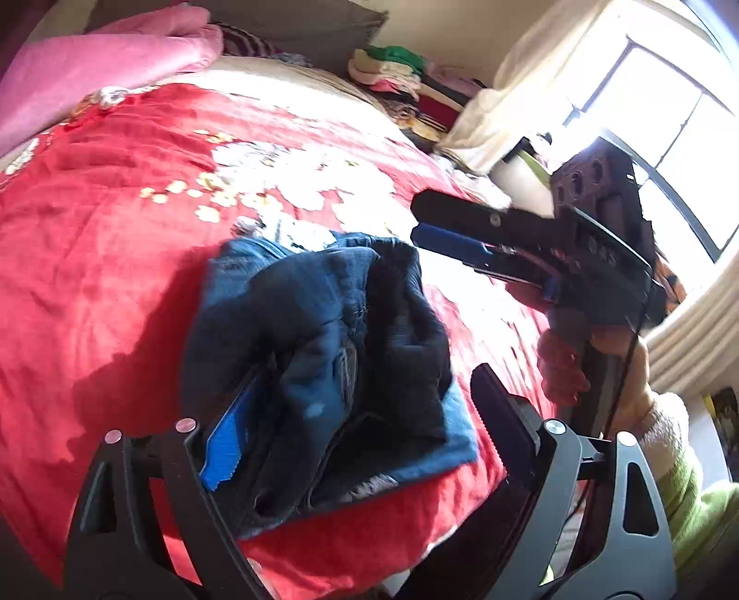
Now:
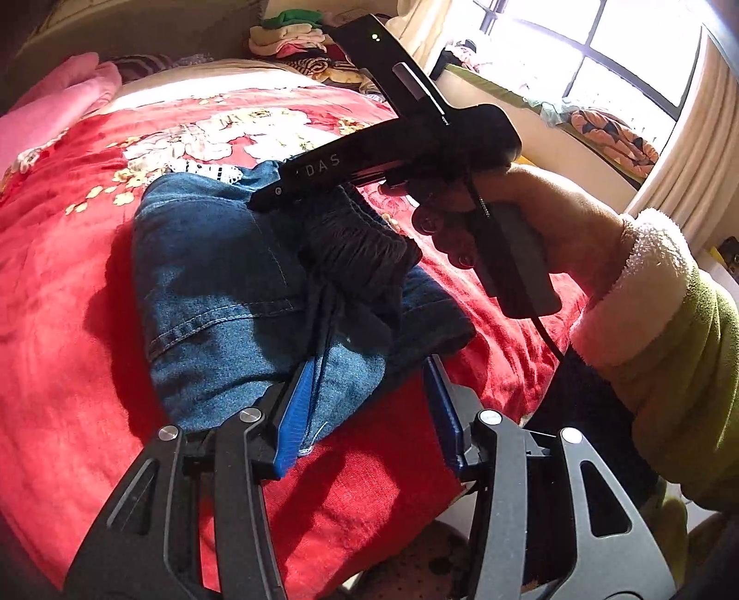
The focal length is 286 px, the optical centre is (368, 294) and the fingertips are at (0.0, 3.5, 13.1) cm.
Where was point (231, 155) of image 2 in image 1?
[321, 211]
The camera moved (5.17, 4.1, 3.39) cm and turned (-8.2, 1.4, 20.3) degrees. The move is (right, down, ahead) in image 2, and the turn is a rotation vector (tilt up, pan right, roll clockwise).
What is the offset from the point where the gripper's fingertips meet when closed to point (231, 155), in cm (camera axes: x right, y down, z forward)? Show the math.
Same point in image 1: (321, 211)
Lens distortion: too large to triangulate
Depth: about 25.6 cm
Right of the camera: about -14.8 cm
Down from the camera: about -15.0 cm
From the fingertips = (right, down, depth) - fingertips = (-14.8, -15.0, 25.6) - (0.0, 3.5, 13.1) = (-14.8, -18.5, 12.5) cm
Would closing now pinch that exact spot? no
